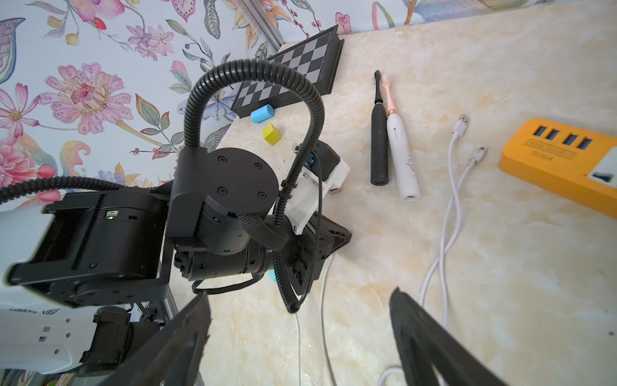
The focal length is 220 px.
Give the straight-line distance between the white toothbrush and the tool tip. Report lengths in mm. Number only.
228
